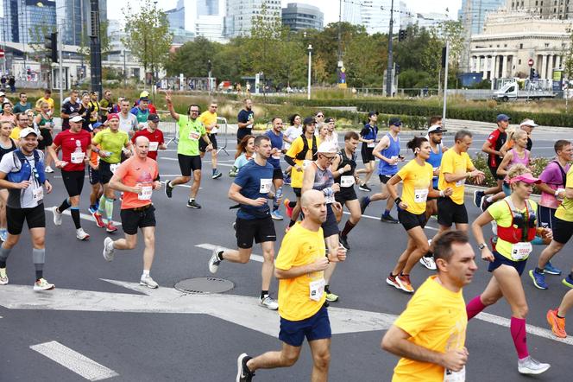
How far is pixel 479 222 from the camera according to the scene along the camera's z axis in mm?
6359

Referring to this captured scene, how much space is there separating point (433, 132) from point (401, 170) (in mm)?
1733

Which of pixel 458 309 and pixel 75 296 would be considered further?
pixel 75 296

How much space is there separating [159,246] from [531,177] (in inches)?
239

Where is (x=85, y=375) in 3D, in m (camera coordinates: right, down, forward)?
(-1.73, 1.58, 5.62)

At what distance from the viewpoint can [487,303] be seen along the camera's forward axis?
5910 millimetres

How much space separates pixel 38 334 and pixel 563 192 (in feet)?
20.4

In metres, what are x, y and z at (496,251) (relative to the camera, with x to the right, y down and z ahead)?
(1.97, 0.56, 6.12)

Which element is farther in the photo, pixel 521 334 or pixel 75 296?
pixel 75 296

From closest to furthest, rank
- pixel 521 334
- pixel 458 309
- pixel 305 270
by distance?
pixel 458 309, pixel 305 270, pixel 521 334

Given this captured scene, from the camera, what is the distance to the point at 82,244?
10.3 m

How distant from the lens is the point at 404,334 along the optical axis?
351 centimetres

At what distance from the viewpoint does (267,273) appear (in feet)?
24.2

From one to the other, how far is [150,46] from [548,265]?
41.0 metres

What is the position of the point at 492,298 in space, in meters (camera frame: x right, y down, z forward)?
(1.84, 0.96, 5.85)

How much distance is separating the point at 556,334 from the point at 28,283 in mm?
6222

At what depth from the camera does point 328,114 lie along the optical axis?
129ft

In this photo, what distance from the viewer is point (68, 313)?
283 inches

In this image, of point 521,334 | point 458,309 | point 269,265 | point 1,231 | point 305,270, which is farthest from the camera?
point 1,231

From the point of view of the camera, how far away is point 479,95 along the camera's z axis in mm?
73188

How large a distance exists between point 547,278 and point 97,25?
18030 mm

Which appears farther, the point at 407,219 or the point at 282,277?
the point at 407,219

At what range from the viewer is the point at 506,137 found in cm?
1311
